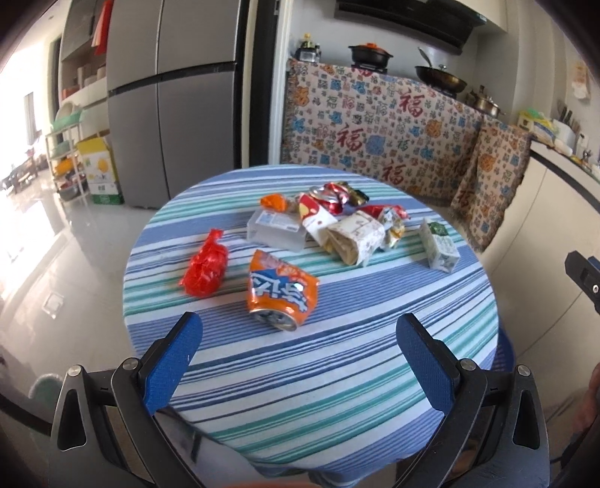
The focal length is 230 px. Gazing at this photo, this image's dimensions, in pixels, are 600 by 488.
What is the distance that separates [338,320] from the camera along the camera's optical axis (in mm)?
260

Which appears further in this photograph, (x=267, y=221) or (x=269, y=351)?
(x=267, y=221)

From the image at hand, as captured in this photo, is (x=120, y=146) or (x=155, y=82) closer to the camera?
(x=155, y=82)

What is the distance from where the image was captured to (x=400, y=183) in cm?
102.7

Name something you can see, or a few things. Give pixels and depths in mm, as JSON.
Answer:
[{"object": "table", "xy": [337, 393], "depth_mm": 192}, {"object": "crushed can", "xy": [279, 291], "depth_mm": 226}]

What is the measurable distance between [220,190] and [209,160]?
2.019 feet

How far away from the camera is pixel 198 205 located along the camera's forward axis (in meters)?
0.41

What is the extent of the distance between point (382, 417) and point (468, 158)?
1.23 m

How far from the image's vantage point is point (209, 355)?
0.21m

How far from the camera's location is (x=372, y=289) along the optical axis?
302mm

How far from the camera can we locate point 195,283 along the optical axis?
0.24 metres

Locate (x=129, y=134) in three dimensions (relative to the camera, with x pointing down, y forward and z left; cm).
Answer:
(-58.7, 84.4, 87.7)

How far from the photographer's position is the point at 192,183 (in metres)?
1.03

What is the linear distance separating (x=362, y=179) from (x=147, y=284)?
55.9cm

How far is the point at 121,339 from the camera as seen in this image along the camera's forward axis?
63.2cm

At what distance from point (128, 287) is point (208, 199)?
238mm

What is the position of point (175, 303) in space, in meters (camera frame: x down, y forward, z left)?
(0.067, 0.248, 0.151)

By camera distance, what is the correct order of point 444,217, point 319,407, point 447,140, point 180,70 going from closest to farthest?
point 319,407 < point 180,70 < point 447,140 < point 444,217
